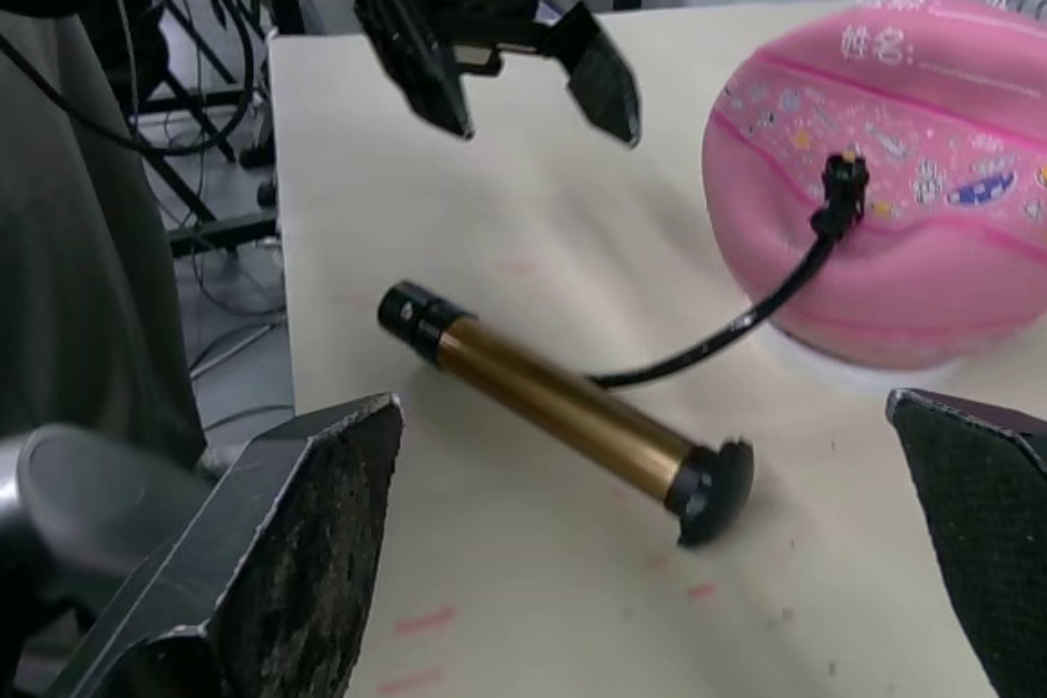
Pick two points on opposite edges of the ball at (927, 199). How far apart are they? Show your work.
Actual size ≈ 16.1 cm
Edges: (851, 7), (986, 346)
Size in pixels = √((986 − 851)² + (346 − 7)²) = 365 px
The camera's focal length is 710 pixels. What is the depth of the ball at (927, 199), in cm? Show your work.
Distance = focal length × actual size ÷ size in pixels = 710 × 16.1 ÷ 365 = 31.3 cm
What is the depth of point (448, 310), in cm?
32.5
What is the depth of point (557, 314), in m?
0.377
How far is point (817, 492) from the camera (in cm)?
28.6
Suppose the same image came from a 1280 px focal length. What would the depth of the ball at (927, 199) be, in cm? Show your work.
Distance = focal length × actual size ÷ size in pixels = 1280 × 16.1 ÷ 365 = 56.5 cm
